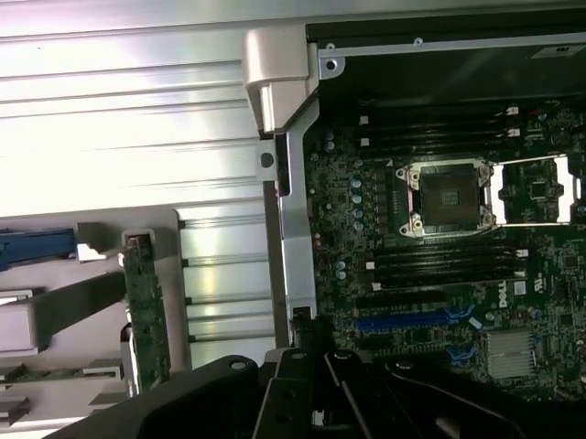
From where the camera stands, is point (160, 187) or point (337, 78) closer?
point (337, 78)

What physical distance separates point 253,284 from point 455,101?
0.269 metres

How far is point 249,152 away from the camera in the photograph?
14.50 inches

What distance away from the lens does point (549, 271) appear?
0.359 m

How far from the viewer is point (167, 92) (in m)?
0.366

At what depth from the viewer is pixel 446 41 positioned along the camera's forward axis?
203mm

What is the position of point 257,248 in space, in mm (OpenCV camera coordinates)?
(-35, 25, 372)

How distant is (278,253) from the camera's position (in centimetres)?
35.6

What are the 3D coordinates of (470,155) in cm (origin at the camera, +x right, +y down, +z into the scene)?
(17.5, -6.7, 35.2)

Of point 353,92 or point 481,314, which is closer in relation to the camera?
point 353,92

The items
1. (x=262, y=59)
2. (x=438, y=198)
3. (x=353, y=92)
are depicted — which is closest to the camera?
(x=262, y=59)

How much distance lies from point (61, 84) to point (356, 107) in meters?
0.300

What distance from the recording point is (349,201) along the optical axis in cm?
35.3

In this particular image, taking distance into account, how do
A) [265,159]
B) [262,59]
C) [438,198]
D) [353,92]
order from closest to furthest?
[262,59] → [265,159] → [353,92] → [438,198]

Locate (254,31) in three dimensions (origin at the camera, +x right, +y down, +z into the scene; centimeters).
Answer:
(-2.1, -10.9, 20.2)

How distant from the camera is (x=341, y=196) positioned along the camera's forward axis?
35.1 cm

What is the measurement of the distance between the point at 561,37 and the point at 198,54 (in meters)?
0.304

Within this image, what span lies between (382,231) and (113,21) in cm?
34.3

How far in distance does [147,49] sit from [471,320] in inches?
16.77

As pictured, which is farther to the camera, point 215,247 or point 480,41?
point 215,247

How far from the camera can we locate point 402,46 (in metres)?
0.202

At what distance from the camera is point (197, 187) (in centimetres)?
36.9

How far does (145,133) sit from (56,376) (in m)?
0.256
